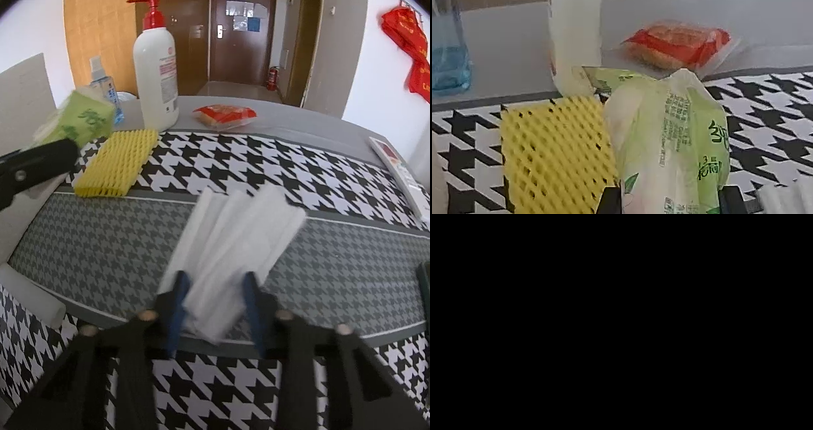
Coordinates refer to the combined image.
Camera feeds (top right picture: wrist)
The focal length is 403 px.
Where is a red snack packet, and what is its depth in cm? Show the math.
Pixel: (677, 42)
Endpoints: (624, 44), (726, 49)
Apparent size = √((726 - 624)² + (49 - 44)²) = 102 px
Physical size ≈ 8.6 cm
Distance from the camera = focal length · physical size / apparent size = 403 · 8.6 / 102 = 34.0 cm
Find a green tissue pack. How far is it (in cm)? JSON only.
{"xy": [673, 188], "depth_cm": 10.6}
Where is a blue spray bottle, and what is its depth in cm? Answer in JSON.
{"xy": [435, 31], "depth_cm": 24.6}
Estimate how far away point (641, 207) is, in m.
0.10
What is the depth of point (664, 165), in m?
0.11
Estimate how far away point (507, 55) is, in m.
0.32
